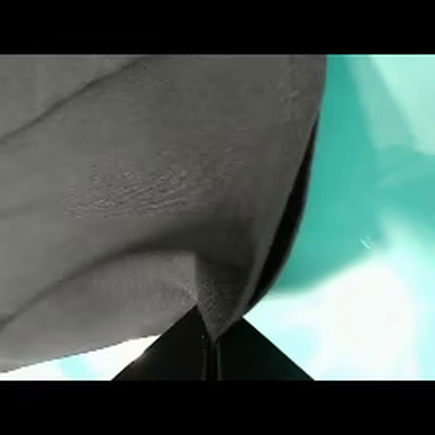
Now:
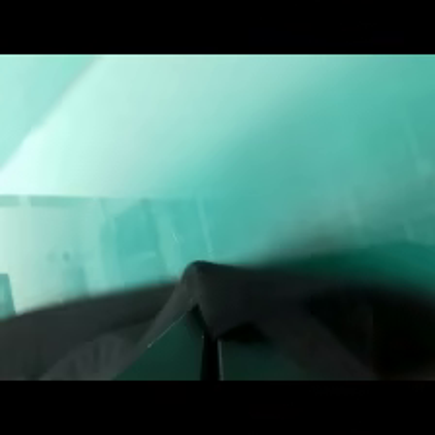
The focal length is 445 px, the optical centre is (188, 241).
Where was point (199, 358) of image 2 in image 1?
on the gripper
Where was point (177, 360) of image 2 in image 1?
on the gripper
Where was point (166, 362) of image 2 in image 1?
on the gripper
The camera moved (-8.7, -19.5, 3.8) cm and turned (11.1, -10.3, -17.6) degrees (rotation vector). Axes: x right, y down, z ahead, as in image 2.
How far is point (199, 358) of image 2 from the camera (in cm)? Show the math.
Match in image 1: it moves with the camera, so can't triangulate
Depth by eye: about 12.1 cm
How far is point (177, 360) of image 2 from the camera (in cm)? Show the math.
Match in image 1: it moves with the camera, so can't triangulate
Depth by eye: about 11.6 cm
